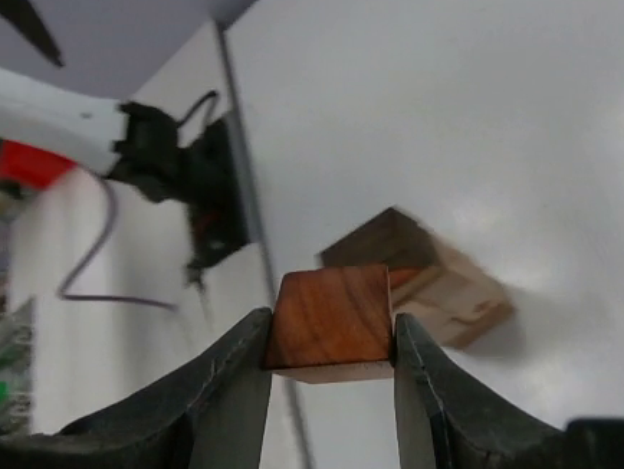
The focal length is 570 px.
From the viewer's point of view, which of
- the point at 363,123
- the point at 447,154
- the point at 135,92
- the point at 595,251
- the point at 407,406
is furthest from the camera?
the point at 135,92

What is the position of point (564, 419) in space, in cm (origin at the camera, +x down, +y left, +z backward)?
(12.5, -17.0, -36.4)

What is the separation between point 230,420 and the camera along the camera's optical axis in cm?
9.6

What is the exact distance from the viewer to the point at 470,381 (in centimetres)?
9.3

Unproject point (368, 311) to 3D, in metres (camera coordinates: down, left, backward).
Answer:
(0.019, -0.014, -0.137)

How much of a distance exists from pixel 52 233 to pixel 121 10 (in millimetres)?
385

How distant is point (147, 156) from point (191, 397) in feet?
1.820

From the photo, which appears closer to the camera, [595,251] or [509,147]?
[595,251]

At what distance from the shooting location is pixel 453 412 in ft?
0.258

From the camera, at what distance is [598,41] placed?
0.416 m

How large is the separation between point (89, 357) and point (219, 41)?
18.40 inches

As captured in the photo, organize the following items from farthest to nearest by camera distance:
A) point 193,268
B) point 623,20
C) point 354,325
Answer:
point 193,268, point 623,20, point 354,325

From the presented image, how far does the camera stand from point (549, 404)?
373 millimetres

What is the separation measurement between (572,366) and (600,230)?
9.6cm

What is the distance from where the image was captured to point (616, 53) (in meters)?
0.405

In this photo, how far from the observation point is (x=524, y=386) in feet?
1.273

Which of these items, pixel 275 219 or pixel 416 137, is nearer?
pixel 416 137

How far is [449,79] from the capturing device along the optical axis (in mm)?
501

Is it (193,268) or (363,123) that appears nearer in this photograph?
(363,123)

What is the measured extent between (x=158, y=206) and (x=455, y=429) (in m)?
0.730

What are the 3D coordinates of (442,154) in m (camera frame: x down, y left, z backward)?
(-0.069, -0.113, -0.486)

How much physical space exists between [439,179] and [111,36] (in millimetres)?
603

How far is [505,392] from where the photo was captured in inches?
15.59
